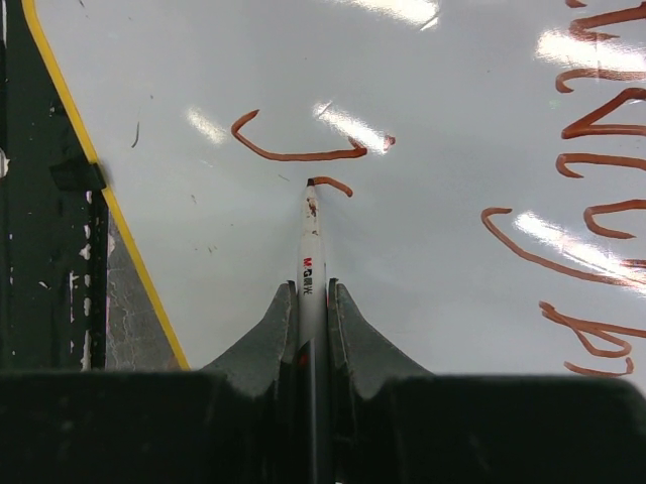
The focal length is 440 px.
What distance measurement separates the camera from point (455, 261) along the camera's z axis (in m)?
0.177

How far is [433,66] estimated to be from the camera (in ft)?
0.491

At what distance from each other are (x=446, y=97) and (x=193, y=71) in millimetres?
101

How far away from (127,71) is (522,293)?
0.623 ft

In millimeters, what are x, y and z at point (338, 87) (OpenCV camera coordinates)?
(6, -58, 163)

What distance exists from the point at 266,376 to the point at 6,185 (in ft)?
0.738

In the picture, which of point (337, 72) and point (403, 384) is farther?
point (337, 72)

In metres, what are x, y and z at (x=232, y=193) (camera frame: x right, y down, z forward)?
(-0.041, -0.022, 0.197)

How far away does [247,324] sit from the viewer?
0.228m

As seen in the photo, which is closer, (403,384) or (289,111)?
(403,384)

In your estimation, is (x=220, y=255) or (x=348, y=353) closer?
(x=348, y=353)

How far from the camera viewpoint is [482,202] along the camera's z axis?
0.164 m

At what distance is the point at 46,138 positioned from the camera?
227mm

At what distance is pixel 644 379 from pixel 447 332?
0.078m

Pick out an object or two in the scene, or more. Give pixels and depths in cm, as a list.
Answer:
- white marker [310, 251]: 15.4 cm
- words [629, 205]: 14.9 cm

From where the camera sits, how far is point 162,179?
0.206m

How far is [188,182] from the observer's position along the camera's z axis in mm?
202

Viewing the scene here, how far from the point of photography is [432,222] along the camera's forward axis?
17.3 cm
